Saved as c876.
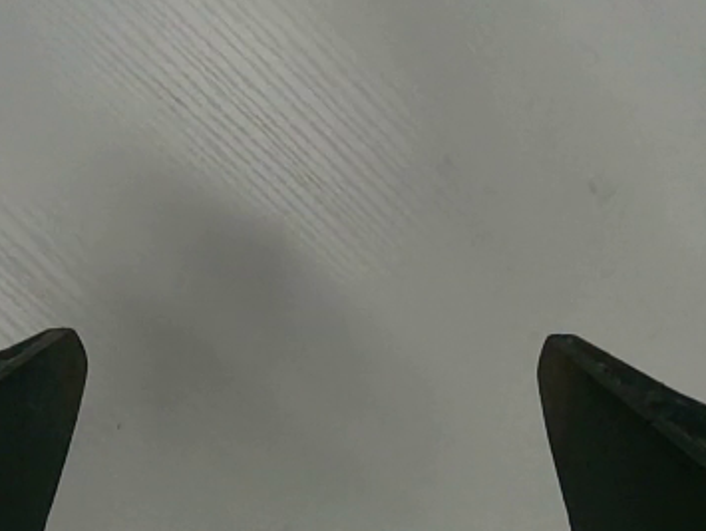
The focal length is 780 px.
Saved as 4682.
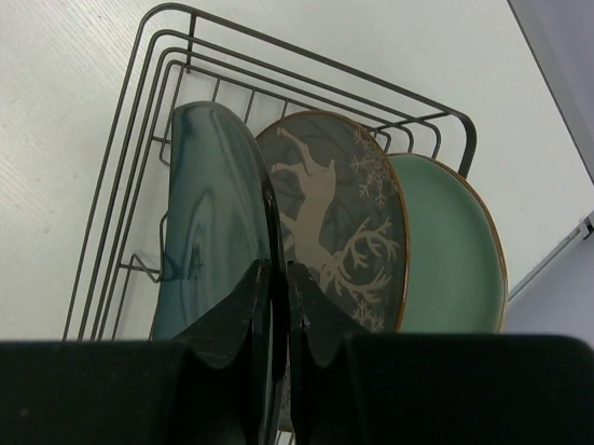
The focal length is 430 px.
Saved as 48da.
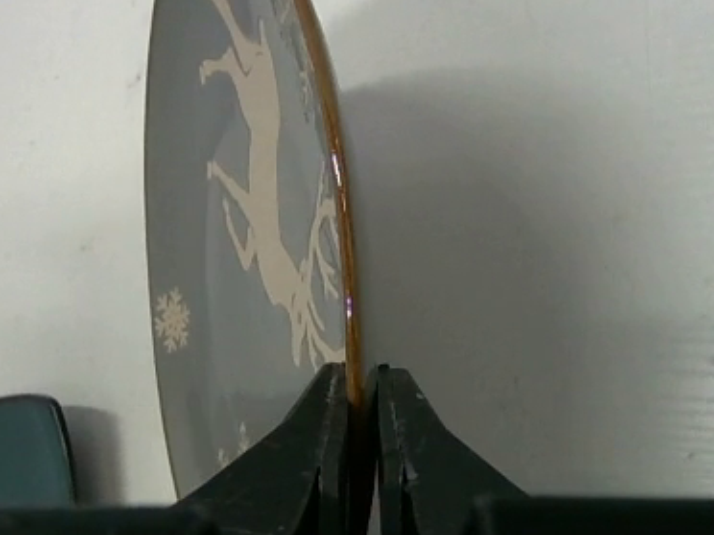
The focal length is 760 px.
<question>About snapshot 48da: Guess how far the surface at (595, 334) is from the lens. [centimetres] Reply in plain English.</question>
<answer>21 cm from the camera.</answer>
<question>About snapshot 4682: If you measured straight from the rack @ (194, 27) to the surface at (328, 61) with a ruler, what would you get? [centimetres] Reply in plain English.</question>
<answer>About 12 cm, straight-line.</answer>
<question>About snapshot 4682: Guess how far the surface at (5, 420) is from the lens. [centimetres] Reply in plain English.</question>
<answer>That's 3 cm.</answer>
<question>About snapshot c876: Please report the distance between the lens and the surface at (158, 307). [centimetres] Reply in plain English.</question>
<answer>26 cm.</answer>
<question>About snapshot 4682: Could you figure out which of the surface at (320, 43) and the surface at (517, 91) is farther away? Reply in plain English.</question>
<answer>Looks like the surface at (517, 91).</answer>
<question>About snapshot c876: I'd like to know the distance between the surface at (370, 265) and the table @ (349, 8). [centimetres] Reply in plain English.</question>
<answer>It comes to 9 cm.</answer>
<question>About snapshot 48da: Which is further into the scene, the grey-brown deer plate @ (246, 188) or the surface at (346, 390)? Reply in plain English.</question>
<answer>The grey-brown deer plate @ (246, 188) is deeper.</answer>
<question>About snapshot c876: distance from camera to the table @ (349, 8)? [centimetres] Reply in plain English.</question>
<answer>Roughly 27 cm from the viewpoint.</answer>
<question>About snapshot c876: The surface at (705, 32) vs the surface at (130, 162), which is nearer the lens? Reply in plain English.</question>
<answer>The surface at (130, 162), by the look of it.</answer>
